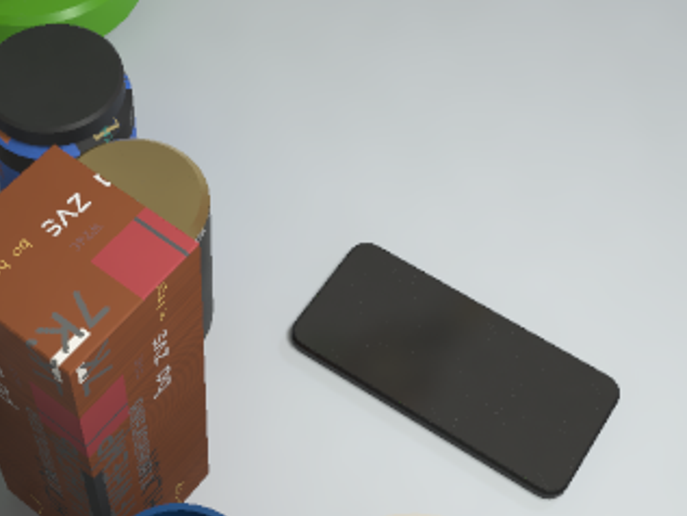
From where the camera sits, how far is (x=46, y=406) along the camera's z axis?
463mm

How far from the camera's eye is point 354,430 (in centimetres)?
64.5

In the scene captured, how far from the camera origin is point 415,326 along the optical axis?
67.1cm

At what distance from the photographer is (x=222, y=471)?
62.7cm

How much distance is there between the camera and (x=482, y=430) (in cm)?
64.1
